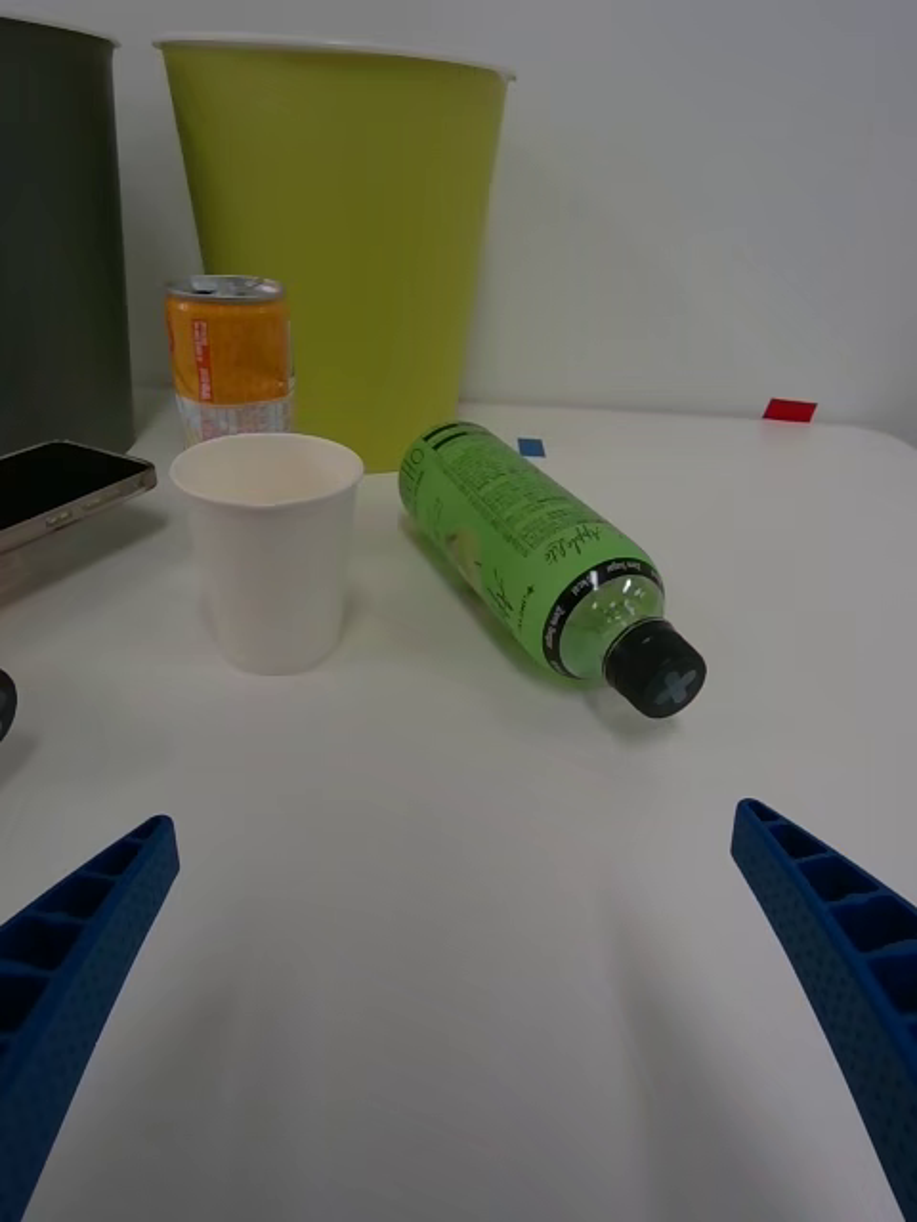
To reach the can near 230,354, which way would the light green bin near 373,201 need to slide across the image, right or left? Left.
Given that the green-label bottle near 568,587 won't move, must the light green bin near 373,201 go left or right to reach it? Right.
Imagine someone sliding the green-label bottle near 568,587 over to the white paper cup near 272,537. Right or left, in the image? Left.
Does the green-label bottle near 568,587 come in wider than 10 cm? No.
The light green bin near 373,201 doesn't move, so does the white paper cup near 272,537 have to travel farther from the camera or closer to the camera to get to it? Farther.
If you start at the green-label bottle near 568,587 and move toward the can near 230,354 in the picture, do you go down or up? Up.
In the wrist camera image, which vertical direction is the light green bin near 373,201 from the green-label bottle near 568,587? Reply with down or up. Up.
